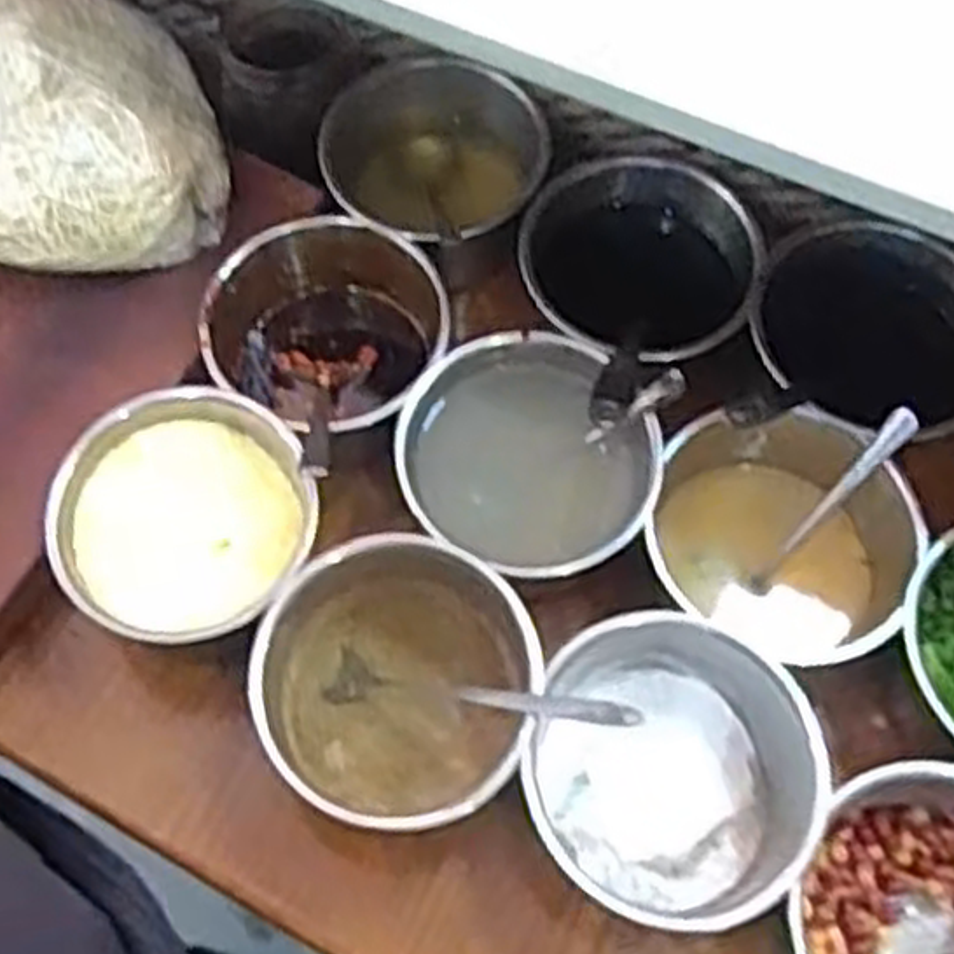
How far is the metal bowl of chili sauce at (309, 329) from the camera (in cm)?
72.1
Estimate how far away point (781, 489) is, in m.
0.604
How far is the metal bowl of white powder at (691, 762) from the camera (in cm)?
59.2
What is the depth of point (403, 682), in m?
0.574
